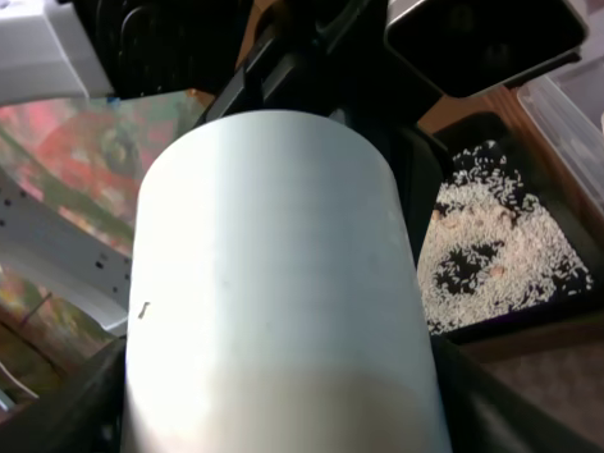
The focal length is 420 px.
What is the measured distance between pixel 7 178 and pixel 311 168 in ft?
1.135

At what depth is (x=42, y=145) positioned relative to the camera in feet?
3.214

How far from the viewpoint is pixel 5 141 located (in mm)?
963

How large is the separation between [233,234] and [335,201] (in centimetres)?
2.1

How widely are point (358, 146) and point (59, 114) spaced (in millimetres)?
1056

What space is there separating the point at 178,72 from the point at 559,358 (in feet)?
1.155

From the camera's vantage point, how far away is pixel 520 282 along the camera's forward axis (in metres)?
0.400

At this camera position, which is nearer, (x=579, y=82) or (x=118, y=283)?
(x=118, y=283)

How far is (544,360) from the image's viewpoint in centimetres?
34.9

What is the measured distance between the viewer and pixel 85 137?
97.7 cm

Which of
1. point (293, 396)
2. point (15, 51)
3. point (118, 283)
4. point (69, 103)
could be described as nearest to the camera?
point (293, 396)

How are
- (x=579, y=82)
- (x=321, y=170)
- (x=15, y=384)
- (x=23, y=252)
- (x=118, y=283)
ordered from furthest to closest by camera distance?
(x=15, y=384) > (x=579, y=82) > (x=118, y=283) > (x=23, y=252) > (x=321, y=170)

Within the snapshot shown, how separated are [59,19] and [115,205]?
1.000m

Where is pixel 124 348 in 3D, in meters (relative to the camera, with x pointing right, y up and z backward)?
(-0.037, -0.026, -0.084)

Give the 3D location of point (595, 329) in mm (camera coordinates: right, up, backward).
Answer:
(232, -81, -345)

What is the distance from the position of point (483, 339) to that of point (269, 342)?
0.367 meters

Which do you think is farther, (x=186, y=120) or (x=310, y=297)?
(x=186, y=120)

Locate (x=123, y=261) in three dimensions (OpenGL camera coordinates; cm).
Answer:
(-17.8, -3.5, -40.1)

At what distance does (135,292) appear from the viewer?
8.4 centimetres

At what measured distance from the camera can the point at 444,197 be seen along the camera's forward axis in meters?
0.513

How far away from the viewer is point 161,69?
0.669ft

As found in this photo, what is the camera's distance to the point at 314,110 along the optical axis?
0.482 feet

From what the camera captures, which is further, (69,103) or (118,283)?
(69,103)
